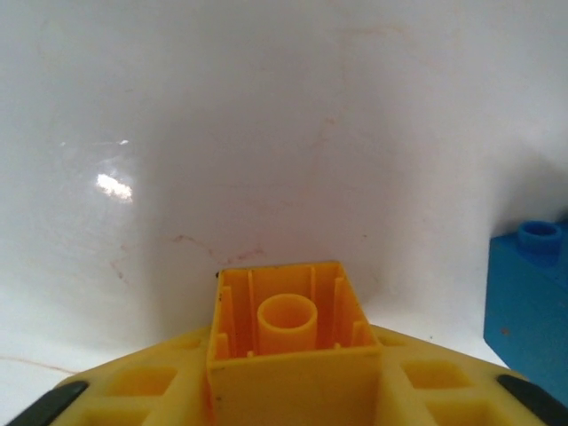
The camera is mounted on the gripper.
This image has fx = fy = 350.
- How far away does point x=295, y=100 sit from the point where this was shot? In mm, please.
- The depth is 75 mm.
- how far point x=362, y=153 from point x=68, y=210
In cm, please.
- Approximately 6.8 cm.
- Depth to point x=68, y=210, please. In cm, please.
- That's 7.8 cm.
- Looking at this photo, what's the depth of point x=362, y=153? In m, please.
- About 0.082 m from the camera.
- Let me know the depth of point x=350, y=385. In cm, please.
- Looks like 6.6 cm.
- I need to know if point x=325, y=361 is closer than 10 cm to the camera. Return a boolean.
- true
